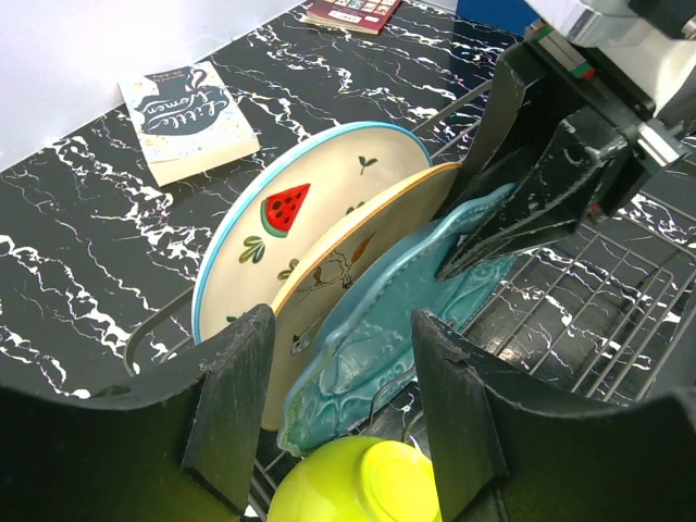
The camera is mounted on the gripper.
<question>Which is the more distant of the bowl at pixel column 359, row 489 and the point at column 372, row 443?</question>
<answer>point at column 372, row 443</answer>
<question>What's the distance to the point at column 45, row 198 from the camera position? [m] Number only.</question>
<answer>0.488</answer>
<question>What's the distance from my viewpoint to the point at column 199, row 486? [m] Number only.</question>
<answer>0.076</answer>
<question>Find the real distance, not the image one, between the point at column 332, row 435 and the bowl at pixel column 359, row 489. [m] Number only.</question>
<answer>0.075</answer>
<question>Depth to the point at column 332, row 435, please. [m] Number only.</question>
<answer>0.280</answer>
